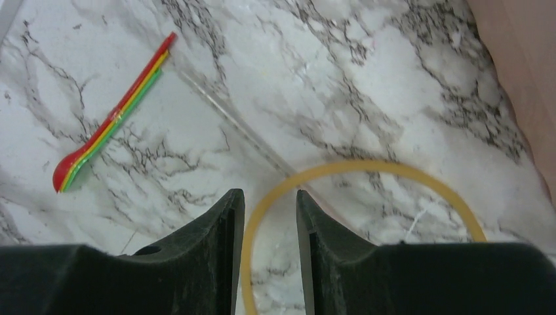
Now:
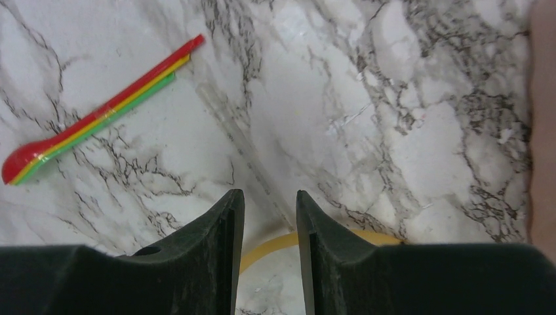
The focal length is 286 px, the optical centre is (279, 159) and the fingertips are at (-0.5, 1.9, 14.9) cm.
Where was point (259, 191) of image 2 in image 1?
[251, 149]
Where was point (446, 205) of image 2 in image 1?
[426, 120]
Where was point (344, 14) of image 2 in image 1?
out of view
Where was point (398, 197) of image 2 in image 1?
[376, 123]
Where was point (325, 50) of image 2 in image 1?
[271, 14]
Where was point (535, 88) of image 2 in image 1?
out of view
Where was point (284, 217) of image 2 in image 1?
[278, 165]
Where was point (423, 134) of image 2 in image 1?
[379, 59]
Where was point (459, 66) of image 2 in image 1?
out of view
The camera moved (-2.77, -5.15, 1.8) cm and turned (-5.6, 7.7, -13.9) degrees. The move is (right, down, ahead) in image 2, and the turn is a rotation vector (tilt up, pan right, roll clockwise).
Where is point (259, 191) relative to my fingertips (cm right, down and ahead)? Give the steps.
In image 1: (251, 149)
Lens distortion: small
Without the rotation = (251, 149) rotated by (5.6, -7.7, 13.9) degrees = (218, 109)
Shift in y = 109 - 191 = -82 px
Pixels from centre = 109 - 159 = -50 px
Depth = (focal length * move down - pixels from centre * move ahead) / shift = (286 * (-5.15) - (-50) * 1.8) / (-82) = (-1472.9 - (-90)) / (-82) = -1382.9 / (-82) = 16.9 cm
Right of the camera = (x - centre x) * depth / focal length = (259 - 279) * 16.9 / 286 = -1.2 cm
Down from the camera = (y - centre y) * depth / focal length = (191 - 159) * 16.9 / 286 = 1.9 cm
Offset = (right, down, depth) - fingertips = (-1.2, 1.9, 16.9) - (-0.5, 1.9, 14.9) = (-0.7, 0.0, 2.0) cm
Between the fingers? maybe
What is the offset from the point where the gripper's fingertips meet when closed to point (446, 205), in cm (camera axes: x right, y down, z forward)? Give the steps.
In image 1: (426, 120)
Lens distortion: small
Without the rotation = (426, 120) rotated by (5.6, -7.7, 13.9) degrees = (390, 125)
Shift in y = 125 - 205 = -80 px
Pixels from centre = 125 - 159 = -34 px
Depth = (focal length * move down - pixels from centre * move ahead) / shift = (286 * (-5.15) - (-34) * 1.8) / (-80) = (-1472.9 - (-61.2)) / (-80) = -1411.7 / (-80) = 17.6 cm
Right of the camera = (x - centre x) * depth / focal length = (446 - 279) * 17.6 / 286 = 10.3 cm
Down from the camera = (y - centre y) * depth / focal length = (205 - 159) * 17.6 / 286 = 2.8 cm
Offset = (right, down, depth) - fingertips = (10.3, 2.8, 17.6) - (-0.5, 1.9, 14.9) = (10.8, 0.9, 2.7) cm
Between the fingers? no
